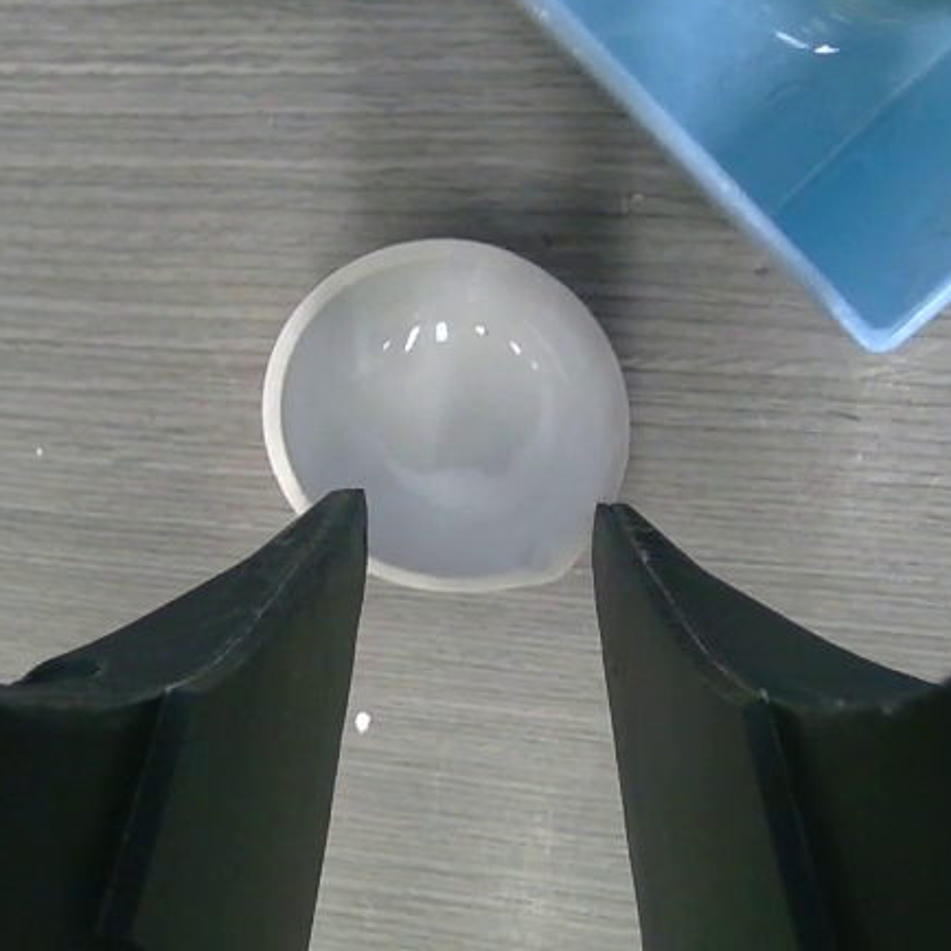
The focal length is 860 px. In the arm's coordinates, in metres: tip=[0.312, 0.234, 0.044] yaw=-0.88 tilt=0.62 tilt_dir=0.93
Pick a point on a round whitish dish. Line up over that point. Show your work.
Round whitish dish: pixel (445, 415)
Spot straight below the gripper: (489, 499)
Error right in the picture: about -0.009 m
Error up in the picture: about 0.015 m
Picture right, in the arm's axes = (cos(yaw), sin(yaw)) = (cos(-0.88), sin(-0.88)) = (0.637, -0.771)
Picture up, in the arm's axes = (-sin(yaw), cos(yaw)) = (0.771, 0.637)
Move = error right * picture right + error up * picture up = -0.009 * (0.637, -0.771) + 0.015 * (0.771, 0.637) = (0.006, 0.016) m
Goal = tip + move = (0.312, 0.234) + (0.006, 0.016) = (0.318, 0.250) m
Length of the move = sqrt(0.006^2 + 0.016^2) = 0.017 m
Lined up before the move (within 0.02 m)? 0.017 < 0.02, so yes
